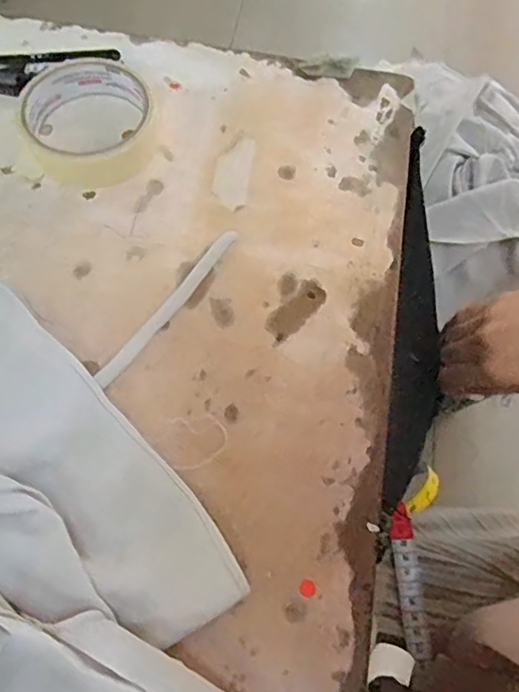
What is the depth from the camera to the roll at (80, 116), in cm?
35.6
